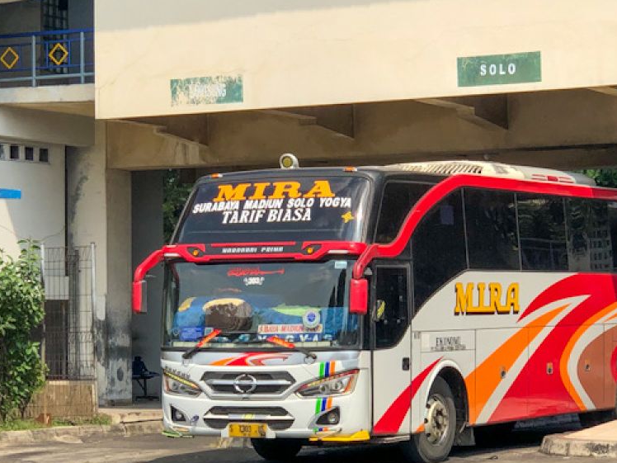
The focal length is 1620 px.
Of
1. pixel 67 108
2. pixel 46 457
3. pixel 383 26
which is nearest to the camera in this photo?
pixel 46 457

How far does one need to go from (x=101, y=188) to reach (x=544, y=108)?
324 inches

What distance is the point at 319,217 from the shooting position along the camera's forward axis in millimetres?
16552

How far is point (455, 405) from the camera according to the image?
17.9m

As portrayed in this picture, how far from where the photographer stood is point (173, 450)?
19.9m

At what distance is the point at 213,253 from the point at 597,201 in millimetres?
6170

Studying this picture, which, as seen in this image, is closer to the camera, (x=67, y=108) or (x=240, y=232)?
(x=240, y=232)

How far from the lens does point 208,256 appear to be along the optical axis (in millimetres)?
16762

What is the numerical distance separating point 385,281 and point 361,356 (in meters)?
0.85

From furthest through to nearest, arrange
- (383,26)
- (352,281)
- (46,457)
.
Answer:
(383,26) → (46,457) → (352,281)

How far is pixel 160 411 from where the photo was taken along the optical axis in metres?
25.6

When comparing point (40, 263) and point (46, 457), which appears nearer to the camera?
point (46, 457)

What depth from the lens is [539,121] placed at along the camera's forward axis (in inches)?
973

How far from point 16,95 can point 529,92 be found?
8.75 metres

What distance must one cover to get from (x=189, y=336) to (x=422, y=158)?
10195 millimetres

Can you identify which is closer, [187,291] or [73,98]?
[187,291]

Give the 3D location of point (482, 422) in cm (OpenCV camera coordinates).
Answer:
(193, 212, 1814)

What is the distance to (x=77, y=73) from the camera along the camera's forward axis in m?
27.7

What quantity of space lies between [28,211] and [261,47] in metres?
5.97

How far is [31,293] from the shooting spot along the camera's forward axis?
22.2 metres

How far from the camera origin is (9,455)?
19534 millimetres

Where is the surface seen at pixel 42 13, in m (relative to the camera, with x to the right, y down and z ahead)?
(-4.62, -3.78, 27.88)

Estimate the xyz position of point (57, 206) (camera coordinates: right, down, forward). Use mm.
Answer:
(-4405, -432, 28255)
